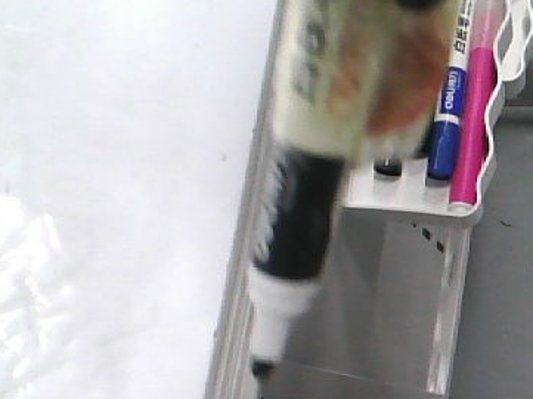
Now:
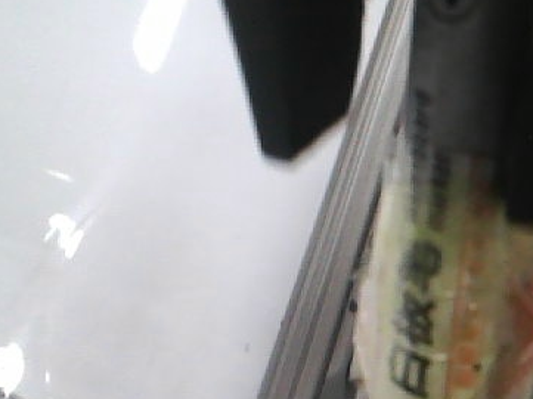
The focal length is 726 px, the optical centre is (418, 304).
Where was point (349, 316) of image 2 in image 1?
hidden
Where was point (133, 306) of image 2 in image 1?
[107, 122]
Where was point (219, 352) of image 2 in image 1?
[198, 163]
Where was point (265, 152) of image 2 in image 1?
moved
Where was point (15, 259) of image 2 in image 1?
out of view
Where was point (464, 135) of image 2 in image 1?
moved
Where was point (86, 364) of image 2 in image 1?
[73, 180]
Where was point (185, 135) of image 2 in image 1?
out of view
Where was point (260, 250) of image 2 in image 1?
[222, 59]
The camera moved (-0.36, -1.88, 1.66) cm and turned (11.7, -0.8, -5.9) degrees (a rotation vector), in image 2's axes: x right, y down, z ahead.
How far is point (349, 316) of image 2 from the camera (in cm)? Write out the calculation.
Match in image 1: hidden, so can't triangulate
Estimated depth ≈ 25.2 cm
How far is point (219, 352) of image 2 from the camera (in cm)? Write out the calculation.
Match in image 1: (198, 163)
Lens distortion: small
Without the rotation = (198, 163) rotated by (-11.7, 0.8, 5.9) degrees = (221, 292)
Parallax in y = 292 - 352 = -60 px
Pixels from centre = 292 - 304 = -12 px
Depth = (focal length · move down - pixels from centre · move ahead) / parallax = (726 · (-1.88) - (-12) · 1.66) / (-60) = (-1364.88 - (-19.92)) / (-60) = -1344.96 / (-60) = 22.4 cm
